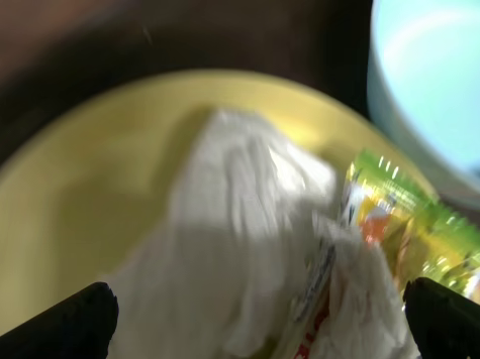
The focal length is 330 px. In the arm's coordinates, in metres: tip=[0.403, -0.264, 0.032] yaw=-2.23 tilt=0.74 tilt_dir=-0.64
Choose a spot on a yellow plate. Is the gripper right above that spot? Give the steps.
Yellow plate: at (69, 206)
Spot straight below the gripper: (254, 296)
Error right in the picture ≈ -0.078 m
Error up in the picture ≈ 0.033 m
Picture right, in the arm's axes = (cos(yaw), sin(yaw)) = (cos(-2.23), sin(-2.23)) = (-0.612, -0.790)
Picture up, in the arm's axes = (-sin(yaw), cos(yaw)) = (0.790, -0.612)
Move = error right * picture right + error up * picture up = -0.078 * (-0.612, -0.790) + 0.033 * (0.790, -0.612) = (0.074, 0.041) m
Goal = tip + move = (0.403, -0.264) + (0.074, 0.041) = (0.477, -0.223) m
Distance to move = sqrt(0.074^2 + 0.041^2) = 0.085 m
Lined up (within 0.02 m)? 0.085 >= 0.02, so no
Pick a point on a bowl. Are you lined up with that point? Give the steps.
Bowl: at (473, 75)
Spot straight below the gripper: (254, 296)
Error right in the picture ≈ 0.098 m
Error up in the picture ≈ 0.096 m
Picture right, in the arm's axes = (cos(yaw), sin(yaw)) = (cos(-2.23), sin(-2.23)) = (-0.612, -0.790)
Picture up, in the arm's axes = (-sin(yaw), cos(yaw)) = (0.790, -0.612)
Move = error right * picture right + error up * picture up = 0.098 * (-0.612, -0.790) + 0.096 * (0.790, -0.612) = (0.016, -0.136) m
Goal = tip + move = (0.403, -0.264) + (0.016, -0.136) = (0.419, -0.400) m
Distance to move = sqrt(0.016^2 + (-0.136)^2) = 0.137 m
Lined up (within 0.02 m)? 0.137 >= 0.02, so no
